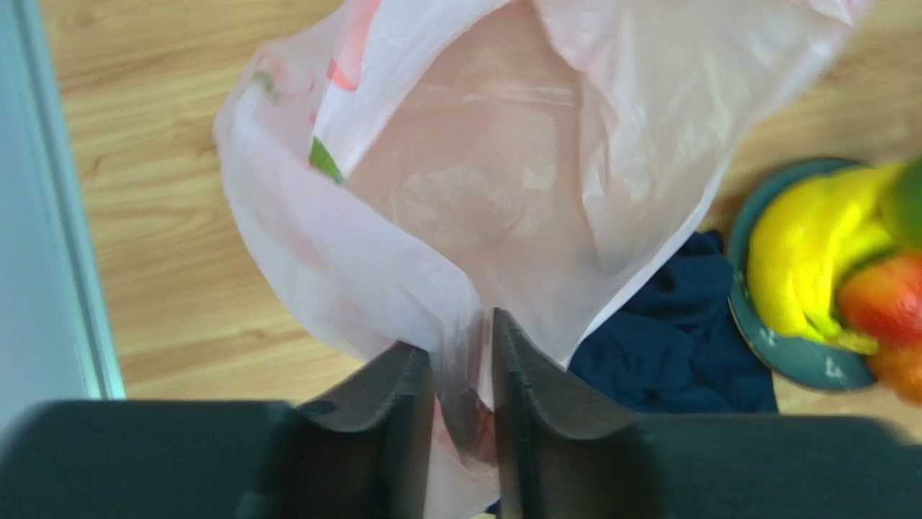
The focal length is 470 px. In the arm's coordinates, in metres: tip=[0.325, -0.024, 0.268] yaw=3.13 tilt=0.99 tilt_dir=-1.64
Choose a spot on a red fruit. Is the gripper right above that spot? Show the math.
Red fruit: pixel (882, 293)
Spot straight below the gripper: (443, 318)
Error right in the image ≈ 0.320 m
Error up in the image ≈ 0.021 m
Image right, in the arm's axes = (cos(yaw), sin(yaw)) = (cos(3.13), sin(3.13)) = (-1.000, 0.012)
Image up, in the arm's axes = (-sin(yaw), cos(yaw)) = (-0.012, -1.000)
Move = error right × image right + error up × image up = 0.320 × (-1.000, 0.012) + 0.021 × (-0.012, -1.000) = (-0.320, -0.017) m
Target = tip + move = (0.325, -0.024) + (-0.320, -0.017) = (0.005, -0.041) m
Length of the move = √((-0.320)² + (-0.017)²) = 0.320 m
Lined up (within 0.02 m)? 0.320 ≥ 0.02, so no
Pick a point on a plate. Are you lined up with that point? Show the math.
Plate: pixel (824, 368)
Spot straight below the gripper: (443, 318)
Error right in the image ≈ 0.340 m
Error up in the image ≈ -0.042 m
Image right, in the arm's axes = (cos(yaw), sin(yaw)) = (cos(3.13), sin(3.13)) = (-1.000, 0.012)
Image up, in the arm's axes = (-sin(yaw), cos(yaw)) = (-0.012, -1.000)
Move = error right × image right + error up × image up = 0.340 × (-1.000, 0.012) + (-0.042) × (-0.012, -1.000) = (-0.339, 0.046) m
Target = tip + move = (0.325, -0.024) + (-0.339, 0.046) = (-0.014, 0.022) m
Length of the move = √((-0.339)² + 0.046²) = 0.342 m
Lined up (within 0.02 m)? 0.342 ≥ 0.02, so no
